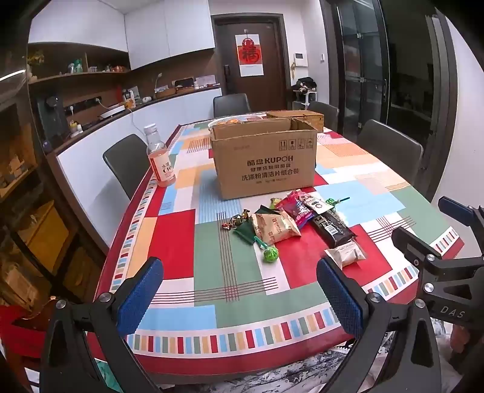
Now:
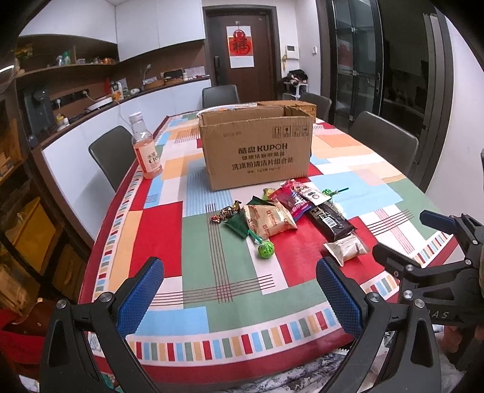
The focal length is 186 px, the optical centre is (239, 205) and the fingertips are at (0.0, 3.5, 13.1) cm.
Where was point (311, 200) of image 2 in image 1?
[314, 209]
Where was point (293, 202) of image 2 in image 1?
[297, 211]
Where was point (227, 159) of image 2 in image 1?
[237, 170]
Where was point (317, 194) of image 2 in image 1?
[320, 203]
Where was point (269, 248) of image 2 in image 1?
[274, 253]
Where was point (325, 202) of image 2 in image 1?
[327, 211]
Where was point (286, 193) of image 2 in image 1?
[291, 202]
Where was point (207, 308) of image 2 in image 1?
[215, 306]
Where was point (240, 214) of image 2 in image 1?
[248, 222]
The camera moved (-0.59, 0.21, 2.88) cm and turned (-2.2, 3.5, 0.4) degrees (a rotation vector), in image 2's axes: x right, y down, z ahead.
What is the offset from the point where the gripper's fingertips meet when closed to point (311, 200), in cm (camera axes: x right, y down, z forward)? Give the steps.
Same point in image 1: (314, 209)
Lens distortion: too large to triangulate
Estimated depth ≈ 32.1 cm
Right of the camera ≈ 13.0 cm
Down from the camera ≈ -0.9 cm
Offset = (right, down, depth) - fingertips = (13.0, -0.9, 32.1) - (0.0, 3.5, 13.1) = (13.0, -4.4, 19.0) cm
Between the fingers? no
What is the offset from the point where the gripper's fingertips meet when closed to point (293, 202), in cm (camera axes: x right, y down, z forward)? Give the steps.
Same point in image 1: (297, 211)
Lens distortion: small
With the camera's turn undone = (297, 211) rotated by (2.2, -3.5, -0.4) degrees = (285, 203)
Shift in x = 285 - 293 = -8 px, too small to triangulate
Estimated depth ≈ 32.3 cm
Right of the camera = (x - centre x) * depth / focal length = (293 - 239) * 32.3 / 186 = 9.4 cm
Down from the camera = (y - centre y) * depth / focal length = (202 - 205) * 32.3 / 186 = -0.5 cm
Offset = (right, down, depth) - fingertips = (9.4, -0.5, 32.3) - (0.0, 3.5, 13.1) = (9.4, -4.0, 19.2) cm
Between the fingers? no
